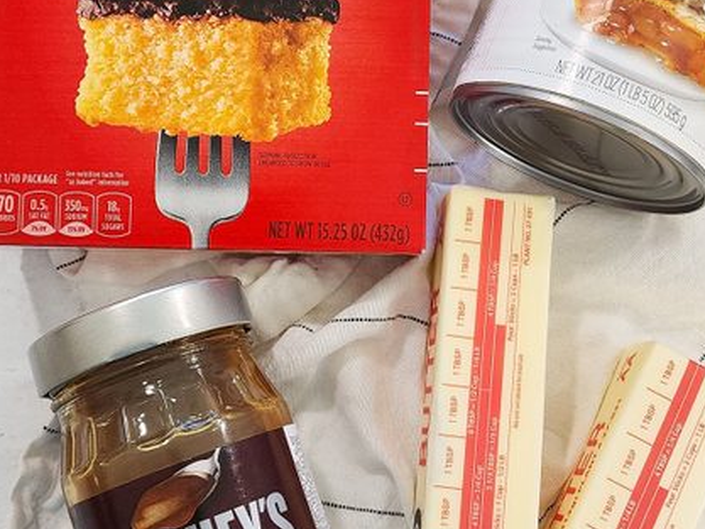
<question>How much distance separates the camera from the point at x=399, y=396? Reply in plain English.</question>
<answer>The depth of the point at x=399, y=396 is 57.4cm.</answer>
<question>Camera-to-can lid at x=580, y=147 range? Reply in plain English.</question>
<answer>The can lid at x=580, y=147 is at a depth of 57.6cm.</answer>
<question>Say the depth of the stick of butter at x=484, y=399. Reply in plain English.</question>
<answer>From the look of it, the stick of butter at x=484, y=399 is 54.1cm from the camera.</answer>
